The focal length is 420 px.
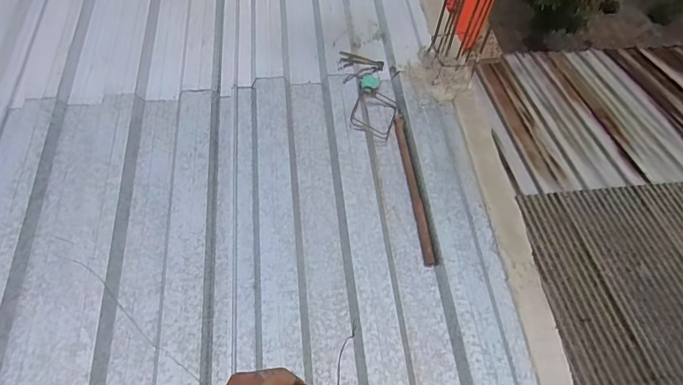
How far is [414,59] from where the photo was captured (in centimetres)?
202.7

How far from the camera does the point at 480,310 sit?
1.433 meters

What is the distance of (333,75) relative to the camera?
1952 mm

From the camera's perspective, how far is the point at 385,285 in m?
1.471

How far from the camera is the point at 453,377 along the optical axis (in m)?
1.370

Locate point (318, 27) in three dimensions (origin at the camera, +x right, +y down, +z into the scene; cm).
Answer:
(-11.6, -84.8, 215.0)

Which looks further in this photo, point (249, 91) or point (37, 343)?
point (249, 91)

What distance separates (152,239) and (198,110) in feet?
1.911

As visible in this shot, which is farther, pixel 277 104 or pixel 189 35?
pixel 189 35

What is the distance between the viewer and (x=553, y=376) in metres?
1.400

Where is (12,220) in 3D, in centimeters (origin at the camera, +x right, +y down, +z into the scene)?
(-123.0, 10.6, 156.2)

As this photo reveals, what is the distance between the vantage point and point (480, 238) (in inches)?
63.38

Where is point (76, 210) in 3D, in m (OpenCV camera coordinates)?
(-1.012, 0.070, 1.596)

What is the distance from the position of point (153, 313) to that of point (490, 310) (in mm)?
1164

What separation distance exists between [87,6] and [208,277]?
1.625 metres

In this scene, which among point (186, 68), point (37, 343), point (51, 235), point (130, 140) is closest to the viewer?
point (37, 343)

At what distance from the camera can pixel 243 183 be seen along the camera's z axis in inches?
66.50

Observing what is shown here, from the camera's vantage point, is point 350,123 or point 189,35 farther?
point 189,35

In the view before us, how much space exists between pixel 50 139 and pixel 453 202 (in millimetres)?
1668

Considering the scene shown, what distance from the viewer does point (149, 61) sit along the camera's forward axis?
1.999 meters

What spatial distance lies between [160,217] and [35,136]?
641mm

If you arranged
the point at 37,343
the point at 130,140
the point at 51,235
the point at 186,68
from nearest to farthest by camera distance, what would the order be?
the point at 37,343, the point at 51,235, the point at 130,140, the point at 186,68

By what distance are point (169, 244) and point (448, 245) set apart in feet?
3.363
